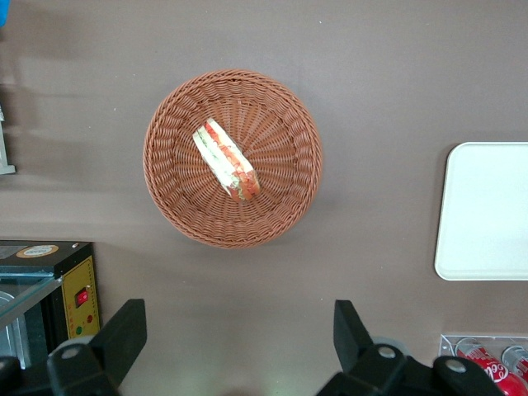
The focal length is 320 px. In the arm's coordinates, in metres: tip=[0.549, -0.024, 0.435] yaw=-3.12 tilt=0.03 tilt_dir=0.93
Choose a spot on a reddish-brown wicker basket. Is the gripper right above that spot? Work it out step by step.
Reddish-brown wicker basket: pixel (177, 210)
Spot straight below the gripper: (261, 188)
Offset right in the picture: about -0.146 m
Offset up in the picture: about -0.034 m
Picture right, in the arm's axes = (cos(yaw), sin(yaw)) = (cos(-3.12), sin(-3.12)) = (-1.000, -0.022)
Picture up, in the arm's axes = (-sin(yaw), cos(yaw)) = (0.022, -1.000)
Move = offset right * picture right + offset up * picture up = -0.146 * (-1.000, -0.022) + (-0.034) * (0.022, -1.000) = (0.145, 0.037) m
Goal = tip + move = (0.549, -0.024) + (0.145, 0.037) = (0.694, 0.013) m
Length of the move = sqrt(0.145^2 + 0.037^2) = 0.150 m
Lined up (within 0.02 m)? 0.150 >= 0.02, so no
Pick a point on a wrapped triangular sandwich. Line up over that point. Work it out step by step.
Wrapped triangular sandwich: pixel (224, 159)
Spot straight below the gripper: (261, 188)
Offset right in the picture: about -0.052 m
Offset up in the picture: about 0.057 m
Picture right, in the arm's axes = (cos(yaw), sin(yaw)) = (cos(-3.12), sin(-3.12)) = (-1.000, -0.022)
Picture up, in the arm's axes = (-sin(yaw), cos(yaw)) = (0.022, -1.000)
Move = offset right * picture right + offset up * picture up = -0.052 * (-1.000, -0.022) + 0.057 * (0.022, -1.000) = (0.053, -0.056) m
Goal = tip + move = (0.549, -0.024) + (0.053, -0.056) = (0.602, -0.080) m
Length of the move = sqrt(0.053^2 + (-0.056)^2) = 0.077 m
Lined up before moving (within 0.02 m)? 0.077 >= 0.02, so no
